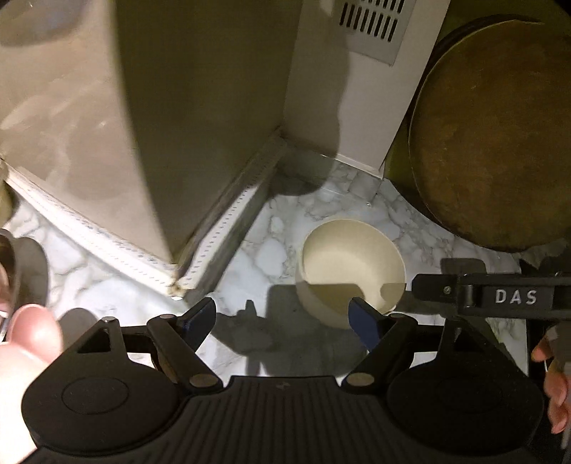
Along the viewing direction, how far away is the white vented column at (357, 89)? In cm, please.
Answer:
28.0 cm
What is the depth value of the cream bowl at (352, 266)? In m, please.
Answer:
0.307 m
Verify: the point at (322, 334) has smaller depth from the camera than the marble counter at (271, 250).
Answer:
yep
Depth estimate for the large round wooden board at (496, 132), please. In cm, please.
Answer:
23.2 cm
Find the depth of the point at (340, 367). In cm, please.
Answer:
24.8 cm
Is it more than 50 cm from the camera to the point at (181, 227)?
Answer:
nope
